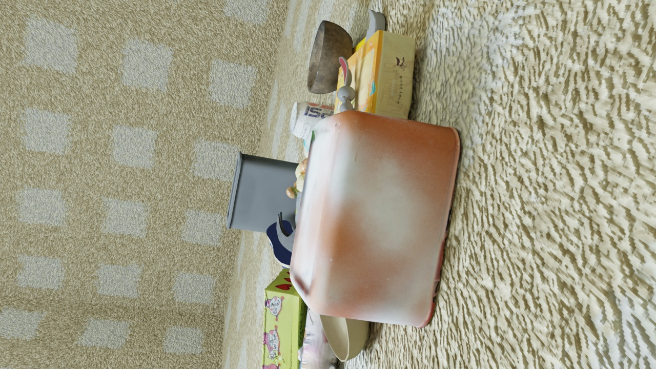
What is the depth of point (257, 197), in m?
1.17
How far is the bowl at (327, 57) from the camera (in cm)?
107.0
